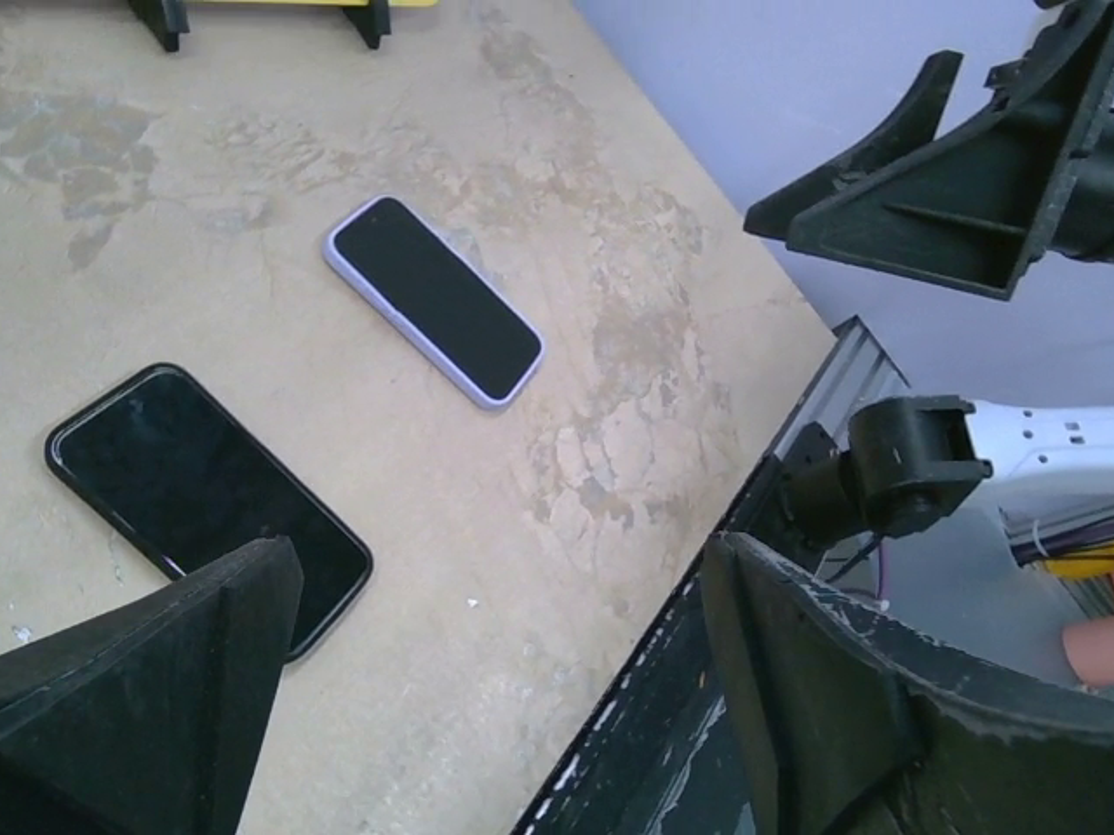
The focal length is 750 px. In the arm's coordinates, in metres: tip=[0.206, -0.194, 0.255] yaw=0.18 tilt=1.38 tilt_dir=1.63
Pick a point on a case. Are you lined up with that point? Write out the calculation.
Case: pixel (436, 301)
Going straight down, the gripper lands at: (227, 712)
Error right in the image ≈ 0.074 m
Error up in the image ≈ 0.251 m
Image right, in the arm's axes = (cos(yaw), sin(yaw)) = (cos(0.18), sin(0.18)) = (0.984, 0.179)
Image up, in the arm's axes = (-sin(yaw), cos(yaw)) = (-0.179, 0.984)
Move = error right * image right + error up * image up = 0.074 * (0.984, 0.179) + 0.251 * (-0.179, 0.984) = (0.028, 0.260) m
New position = tip + move = (0.206, -0.194) + (0.028, 0.260) = (0.234, 0.066) m
Distance to move = sqrt(0.028^2 + 0.260^2) = 0.262 m
Lined up (within 0.02 m)? 0.262 >= 0.02, so no
